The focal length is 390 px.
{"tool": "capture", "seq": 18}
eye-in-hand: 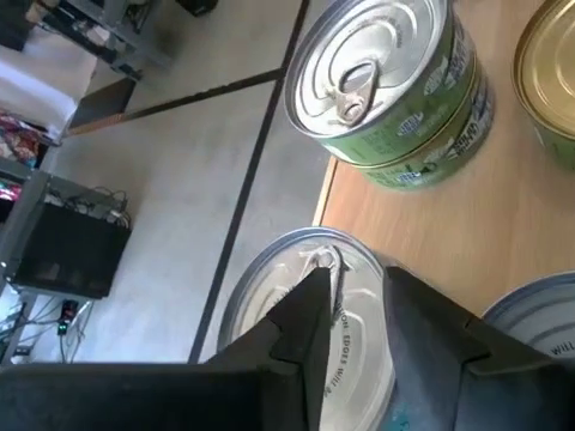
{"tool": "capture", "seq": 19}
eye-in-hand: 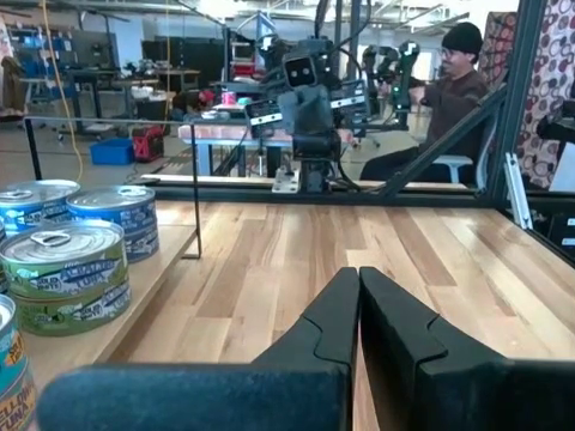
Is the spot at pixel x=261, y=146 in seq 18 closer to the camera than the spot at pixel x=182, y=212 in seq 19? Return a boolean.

False

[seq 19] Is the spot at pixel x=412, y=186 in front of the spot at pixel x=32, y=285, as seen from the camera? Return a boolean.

False

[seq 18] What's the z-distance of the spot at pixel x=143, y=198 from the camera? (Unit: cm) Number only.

266

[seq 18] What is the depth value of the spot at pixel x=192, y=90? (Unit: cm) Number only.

276

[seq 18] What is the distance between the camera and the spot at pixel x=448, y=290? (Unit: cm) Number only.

17

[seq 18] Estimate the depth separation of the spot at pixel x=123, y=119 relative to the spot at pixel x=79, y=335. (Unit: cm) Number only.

92

